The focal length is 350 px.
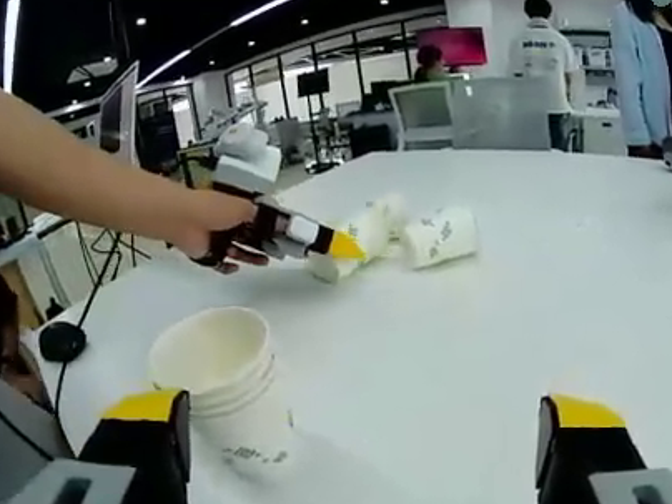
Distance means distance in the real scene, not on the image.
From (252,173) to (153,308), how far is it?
25.6 centimetres

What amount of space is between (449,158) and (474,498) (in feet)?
3.164

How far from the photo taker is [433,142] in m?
2.163

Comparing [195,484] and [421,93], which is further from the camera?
[421,93]

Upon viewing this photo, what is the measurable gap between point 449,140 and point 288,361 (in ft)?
6.865

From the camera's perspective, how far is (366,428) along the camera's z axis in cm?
22.8

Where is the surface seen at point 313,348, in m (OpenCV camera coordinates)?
(-0.022, 0.091, 0.323)

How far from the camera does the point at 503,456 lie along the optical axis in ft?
0.585

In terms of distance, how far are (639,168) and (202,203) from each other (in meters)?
0.974

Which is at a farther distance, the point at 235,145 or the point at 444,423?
the point at 235,145

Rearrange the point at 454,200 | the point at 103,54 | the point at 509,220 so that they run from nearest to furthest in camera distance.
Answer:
the point at 509,220
the point at 454,200
the point at 103,54

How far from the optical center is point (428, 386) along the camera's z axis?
0.831 feet

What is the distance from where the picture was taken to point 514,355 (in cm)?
25.8

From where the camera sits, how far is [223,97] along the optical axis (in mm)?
5332

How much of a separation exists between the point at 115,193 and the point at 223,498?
261 mm

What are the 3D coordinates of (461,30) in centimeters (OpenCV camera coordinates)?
(106.1, -191.3, 245.0)

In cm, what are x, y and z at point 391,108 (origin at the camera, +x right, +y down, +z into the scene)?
(70.9, -186.0, 425.7)

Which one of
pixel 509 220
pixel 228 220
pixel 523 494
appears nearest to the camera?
pixel 523 494

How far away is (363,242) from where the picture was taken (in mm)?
445

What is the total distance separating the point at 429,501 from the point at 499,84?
63.47 inches

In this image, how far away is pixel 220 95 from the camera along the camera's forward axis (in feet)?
17.433

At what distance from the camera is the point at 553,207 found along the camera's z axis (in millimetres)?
521
